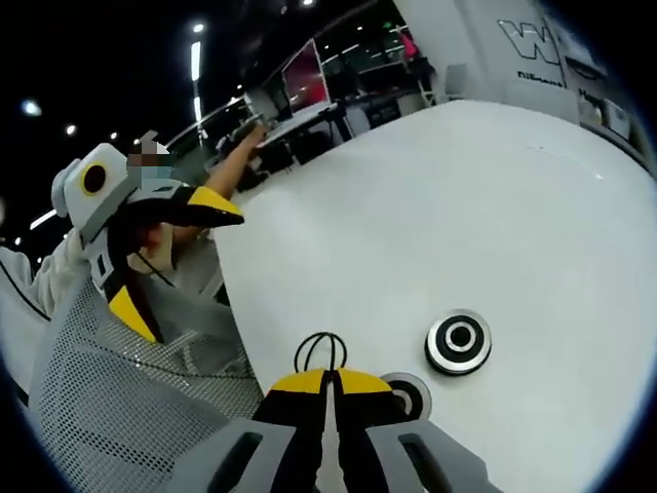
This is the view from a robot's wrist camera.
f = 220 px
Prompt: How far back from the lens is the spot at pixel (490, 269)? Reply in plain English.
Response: Looks like 14.6 centimetres.

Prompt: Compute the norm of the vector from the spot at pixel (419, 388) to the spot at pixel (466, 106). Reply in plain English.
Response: Roughly 96.4 centimetres in a straight line.

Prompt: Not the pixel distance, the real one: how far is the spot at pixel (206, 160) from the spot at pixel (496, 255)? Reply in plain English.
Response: It comes to 456.9 centimetres.

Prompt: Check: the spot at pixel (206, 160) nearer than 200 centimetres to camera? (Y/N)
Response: N

